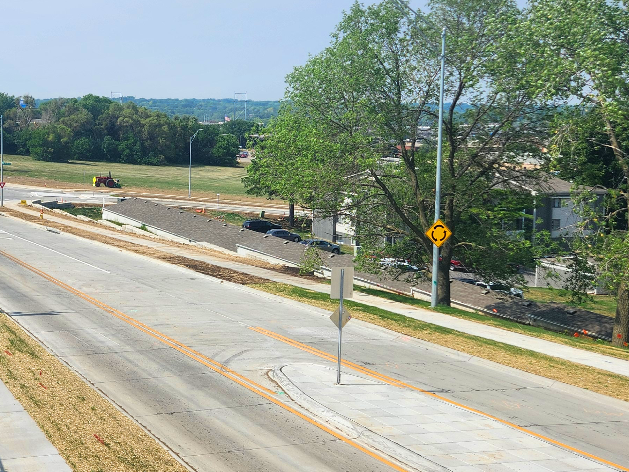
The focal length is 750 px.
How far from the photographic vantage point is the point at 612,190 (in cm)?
2386

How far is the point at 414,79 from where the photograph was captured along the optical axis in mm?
28029

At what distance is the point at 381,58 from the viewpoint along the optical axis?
27981mm

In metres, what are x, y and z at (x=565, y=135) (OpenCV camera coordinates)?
(7.85, -3.13, 23.76)

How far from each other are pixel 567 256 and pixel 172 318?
16085 mm

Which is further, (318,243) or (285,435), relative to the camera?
(318,243)

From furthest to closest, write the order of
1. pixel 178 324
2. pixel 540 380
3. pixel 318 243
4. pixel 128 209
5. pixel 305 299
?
pixel 128 209 → pixel 318 243 → pixel 305 299 → pixel 178 324 → pixel 540 380

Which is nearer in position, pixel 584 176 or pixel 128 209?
pixel 584 176

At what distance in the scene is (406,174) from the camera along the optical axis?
98.9 feet

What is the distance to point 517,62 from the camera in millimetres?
25470

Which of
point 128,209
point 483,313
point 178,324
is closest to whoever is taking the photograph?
point 178,324

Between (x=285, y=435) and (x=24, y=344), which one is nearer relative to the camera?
(x=285, y=435)

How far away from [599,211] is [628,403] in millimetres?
27722

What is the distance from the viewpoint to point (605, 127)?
24.2 m

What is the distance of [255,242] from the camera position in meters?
46.8

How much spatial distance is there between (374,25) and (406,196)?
6.93 metres

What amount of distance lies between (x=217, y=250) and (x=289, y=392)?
109 ft

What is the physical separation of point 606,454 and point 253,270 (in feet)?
84.5

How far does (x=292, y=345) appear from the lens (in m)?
18.8

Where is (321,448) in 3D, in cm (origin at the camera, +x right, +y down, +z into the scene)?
(10, 321, 1141)

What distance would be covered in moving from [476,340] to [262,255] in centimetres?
2517

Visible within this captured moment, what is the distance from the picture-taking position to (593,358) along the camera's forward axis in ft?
62.1

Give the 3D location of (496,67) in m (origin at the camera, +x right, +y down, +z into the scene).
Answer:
(6.14, -5.66, 25.55)
